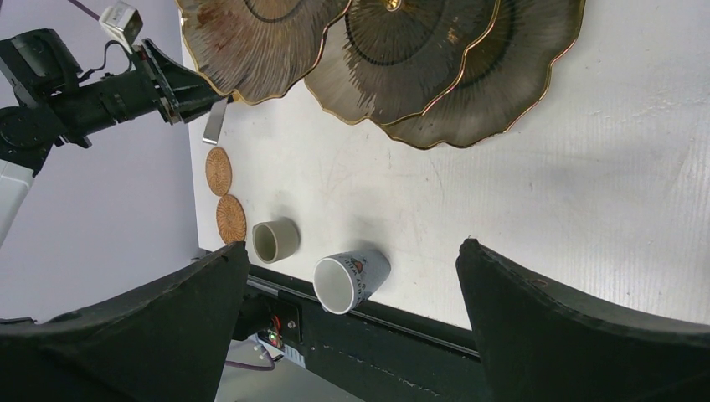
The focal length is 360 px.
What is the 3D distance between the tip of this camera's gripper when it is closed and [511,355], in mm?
71

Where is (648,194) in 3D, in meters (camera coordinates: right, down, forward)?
(0.241, -0.008, 0.295)

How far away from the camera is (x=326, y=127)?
528mm

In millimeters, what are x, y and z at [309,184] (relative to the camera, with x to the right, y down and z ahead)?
(-72, -31, 566)

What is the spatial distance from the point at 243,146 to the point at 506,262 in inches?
24.78

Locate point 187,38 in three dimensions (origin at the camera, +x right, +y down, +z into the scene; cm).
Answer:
(-11.4, -11.2, 24.4)

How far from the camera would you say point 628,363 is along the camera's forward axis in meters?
0.057

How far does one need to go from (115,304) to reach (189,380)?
3.0 cm

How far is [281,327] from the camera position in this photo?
2.141ft

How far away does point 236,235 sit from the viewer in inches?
28.40

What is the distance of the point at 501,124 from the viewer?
1.104 feet

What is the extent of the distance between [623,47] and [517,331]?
0.312 metres

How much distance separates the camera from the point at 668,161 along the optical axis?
284 mm

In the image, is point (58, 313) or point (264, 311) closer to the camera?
point (264, 311)

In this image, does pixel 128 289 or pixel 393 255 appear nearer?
pixel 393 255

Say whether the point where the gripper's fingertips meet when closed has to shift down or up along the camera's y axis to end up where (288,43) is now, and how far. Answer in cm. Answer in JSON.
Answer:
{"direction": "up", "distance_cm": 10.8}

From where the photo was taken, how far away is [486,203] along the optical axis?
1.265ft

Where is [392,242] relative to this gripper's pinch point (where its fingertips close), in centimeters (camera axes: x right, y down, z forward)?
(5.0, 3.2, 32.5)

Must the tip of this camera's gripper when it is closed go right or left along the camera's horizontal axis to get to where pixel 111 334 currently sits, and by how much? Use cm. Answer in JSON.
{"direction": "left", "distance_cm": 4.4}

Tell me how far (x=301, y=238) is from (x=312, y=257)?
3.7cm

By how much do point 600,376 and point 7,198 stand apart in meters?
0.546

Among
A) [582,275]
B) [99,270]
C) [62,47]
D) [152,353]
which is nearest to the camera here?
[152,353]

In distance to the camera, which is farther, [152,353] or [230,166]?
[230,166]

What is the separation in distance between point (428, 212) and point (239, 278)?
32.4 cm

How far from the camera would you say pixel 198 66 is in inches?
9.40

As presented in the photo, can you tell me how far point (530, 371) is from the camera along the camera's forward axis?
0.289 feet

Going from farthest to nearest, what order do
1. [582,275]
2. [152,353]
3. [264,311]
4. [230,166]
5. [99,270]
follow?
[99,270]
[230,166]
[264,311]
[582,275]
[152,353]
